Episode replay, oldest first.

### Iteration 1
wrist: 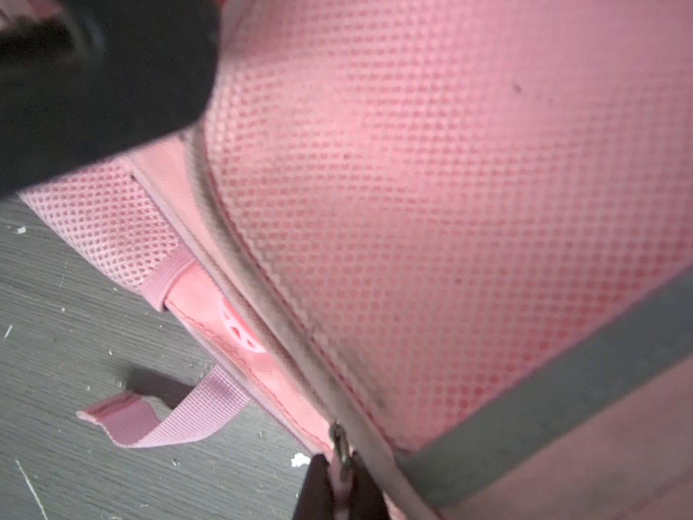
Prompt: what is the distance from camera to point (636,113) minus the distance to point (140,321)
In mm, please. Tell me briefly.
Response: Roughly -141 mm.

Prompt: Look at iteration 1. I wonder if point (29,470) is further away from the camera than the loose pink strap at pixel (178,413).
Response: yep


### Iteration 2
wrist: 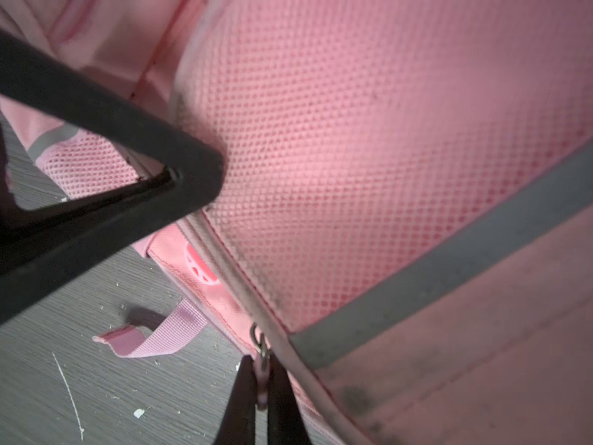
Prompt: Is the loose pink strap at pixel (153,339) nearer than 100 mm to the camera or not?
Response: nope

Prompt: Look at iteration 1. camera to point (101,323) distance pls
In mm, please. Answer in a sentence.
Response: I'd say 199 mm.

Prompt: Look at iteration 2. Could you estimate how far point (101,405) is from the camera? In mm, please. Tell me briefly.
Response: Close to 198 mm.

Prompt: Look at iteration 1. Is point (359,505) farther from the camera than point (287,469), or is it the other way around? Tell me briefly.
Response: Point (287,469).

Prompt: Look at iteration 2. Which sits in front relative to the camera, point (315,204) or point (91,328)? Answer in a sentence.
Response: The closer one is point (315,204).

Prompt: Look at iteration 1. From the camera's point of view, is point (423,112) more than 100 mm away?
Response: nope

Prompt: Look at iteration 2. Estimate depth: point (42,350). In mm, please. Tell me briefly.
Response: About 203 mm from the camera.

